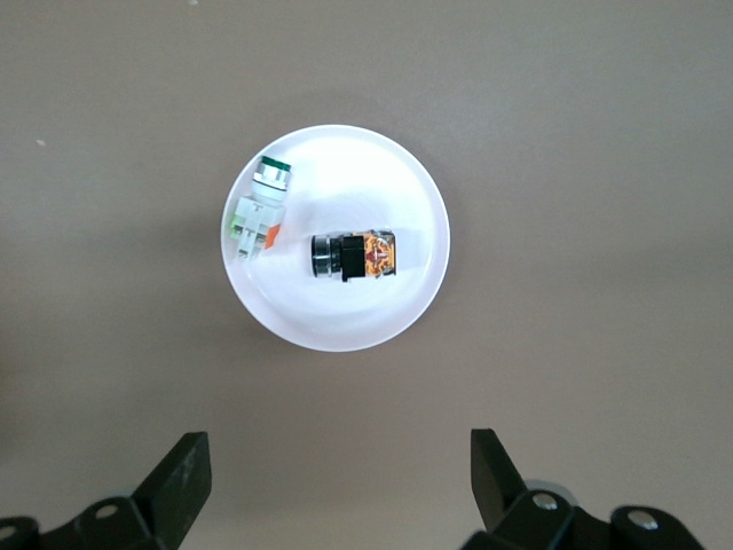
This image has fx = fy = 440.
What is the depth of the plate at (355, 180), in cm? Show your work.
Actual size ≈ 18.5 cm
Edges: (221, 238), (449, 238)
Size in the image = 449 − 221 = 228 px
Depth = focal length × actual size / size in the image = 440 × 18.5 / 228 = 35.7 cm
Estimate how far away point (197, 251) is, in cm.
37.8
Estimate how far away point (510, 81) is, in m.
0.344
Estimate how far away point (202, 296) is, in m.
0.387
